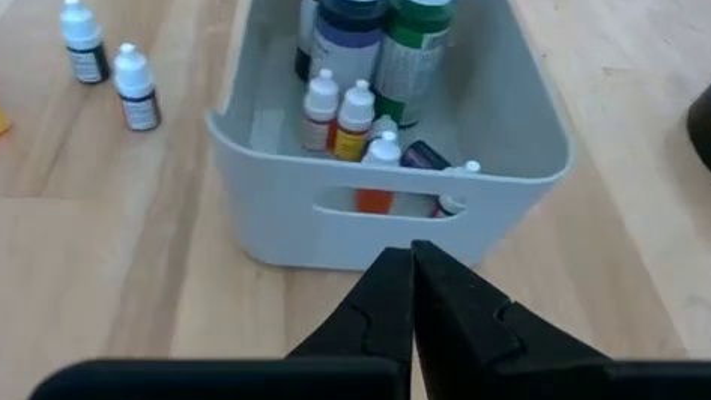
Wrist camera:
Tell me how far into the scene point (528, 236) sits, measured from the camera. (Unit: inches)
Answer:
10.2 in
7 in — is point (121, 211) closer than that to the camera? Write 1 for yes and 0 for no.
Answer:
0
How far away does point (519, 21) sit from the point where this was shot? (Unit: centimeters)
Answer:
24.1 cm
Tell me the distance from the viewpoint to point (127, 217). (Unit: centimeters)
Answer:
22.9 cm
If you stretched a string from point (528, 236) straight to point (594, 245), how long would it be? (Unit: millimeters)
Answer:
38 mm
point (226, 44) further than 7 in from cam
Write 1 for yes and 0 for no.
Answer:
1
